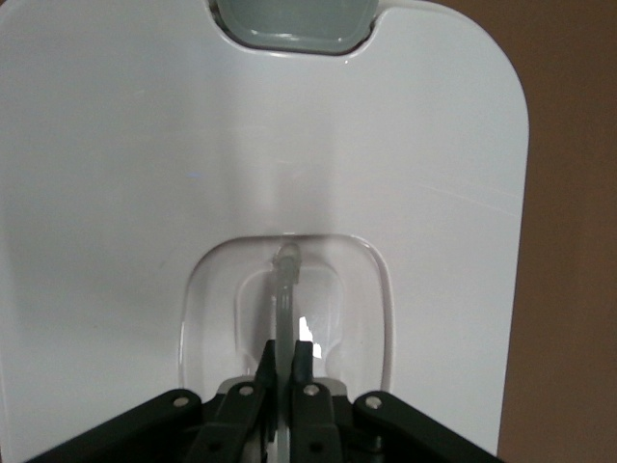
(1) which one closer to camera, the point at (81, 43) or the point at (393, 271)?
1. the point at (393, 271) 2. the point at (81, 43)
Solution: 2
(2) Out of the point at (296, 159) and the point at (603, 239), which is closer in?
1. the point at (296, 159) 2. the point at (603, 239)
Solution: 1
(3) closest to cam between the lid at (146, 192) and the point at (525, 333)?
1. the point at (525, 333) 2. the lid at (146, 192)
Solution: 2
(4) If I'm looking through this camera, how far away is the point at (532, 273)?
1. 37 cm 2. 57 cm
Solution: 1
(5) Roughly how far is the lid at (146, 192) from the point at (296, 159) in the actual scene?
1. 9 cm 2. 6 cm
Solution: 2
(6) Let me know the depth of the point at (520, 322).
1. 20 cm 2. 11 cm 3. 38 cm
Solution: 3
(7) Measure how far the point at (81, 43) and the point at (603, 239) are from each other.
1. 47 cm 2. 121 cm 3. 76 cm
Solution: 1
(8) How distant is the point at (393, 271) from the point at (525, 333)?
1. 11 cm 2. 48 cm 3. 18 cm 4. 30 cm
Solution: 4
